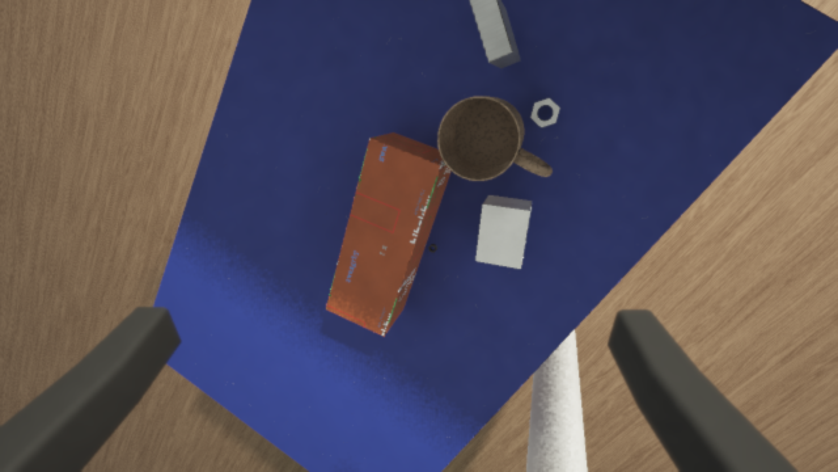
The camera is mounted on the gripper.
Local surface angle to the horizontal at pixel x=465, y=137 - 0 degrees
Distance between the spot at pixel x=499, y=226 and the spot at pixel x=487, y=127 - 11 centimetres
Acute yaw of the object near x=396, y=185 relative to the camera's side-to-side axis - 72 degrees
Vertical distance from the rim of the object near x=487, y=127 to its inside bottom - 7 centimetres
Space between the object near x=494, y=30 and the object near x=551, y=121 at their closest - 5 centimetres
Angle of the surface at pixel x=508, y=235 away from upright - 90 degrees
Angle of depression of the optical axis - 65 degrees
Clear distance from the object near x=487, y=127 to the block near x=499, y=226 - 3 centimetres
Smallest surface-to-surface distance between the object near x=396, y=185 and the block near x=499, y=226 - 5 centimetres
